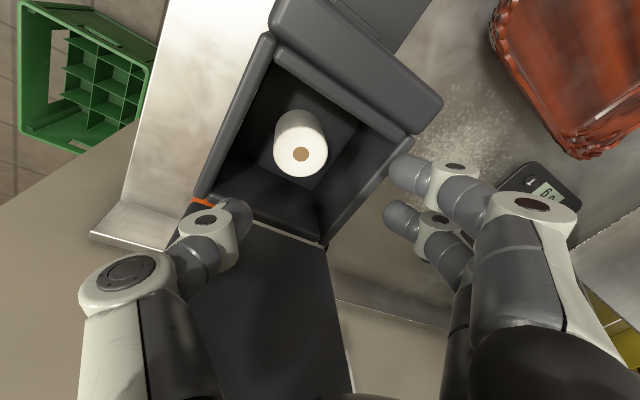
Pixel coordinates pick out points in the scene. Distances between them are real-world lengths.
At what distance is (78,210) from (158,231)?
88mm

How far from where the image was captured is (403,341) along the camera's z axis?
0.432 metres

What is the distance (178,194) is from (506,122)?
1.409ft

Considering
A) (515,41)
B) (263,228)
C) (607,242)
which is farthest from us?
(607,242)

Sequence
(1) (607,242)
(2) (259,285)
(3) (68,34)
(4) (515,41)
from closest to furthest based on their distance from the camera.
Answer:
(2) (259,285) → (4) (515,41) → (1) (607,242) → (3) (68,34)

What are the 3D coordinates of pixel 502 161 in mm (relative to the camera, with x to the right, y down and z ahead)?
(256, -54, 345)

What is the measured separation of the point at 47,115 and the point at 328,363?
1247 mm

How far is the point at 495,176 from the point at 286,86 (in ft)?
1.054

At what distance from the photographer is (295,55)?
0.158 metres

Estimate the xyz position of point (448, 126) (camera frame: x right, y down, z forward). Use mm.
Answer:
(160, -91, 306)

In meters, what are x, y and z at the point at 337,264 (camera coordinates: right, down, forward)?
(0.031, 0.114, 0.436)

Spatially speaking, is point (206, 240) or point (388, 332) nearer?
point (206, 240)

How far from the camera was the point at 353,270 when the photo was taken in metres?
0.450

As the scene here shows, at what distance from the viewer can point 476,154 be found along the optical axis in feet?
1.096

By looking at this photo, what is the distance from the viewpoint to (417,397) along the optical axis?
0.361m

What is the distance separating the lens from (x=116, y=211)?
0.979ft

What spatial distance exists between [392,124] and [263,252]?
0.145 m

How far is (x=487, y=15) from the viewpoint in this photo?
242 mm

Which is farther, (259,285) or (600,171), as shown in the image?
(600,171)

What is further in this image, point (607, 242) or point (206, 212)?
point (607, 242)

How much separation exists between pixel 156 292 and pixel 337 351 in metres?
0.132

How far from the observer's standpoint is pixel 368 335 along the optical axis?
39.7 centimetres

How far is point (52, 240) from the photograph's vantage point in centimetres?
25.4
